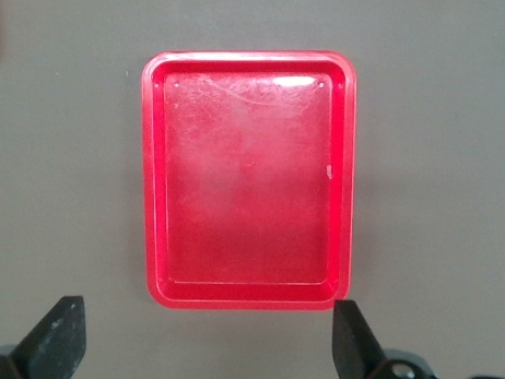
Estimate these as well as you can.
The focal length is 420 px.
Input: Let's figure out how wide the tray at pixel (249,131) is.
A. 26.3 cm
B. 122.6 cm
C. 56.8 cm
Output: A
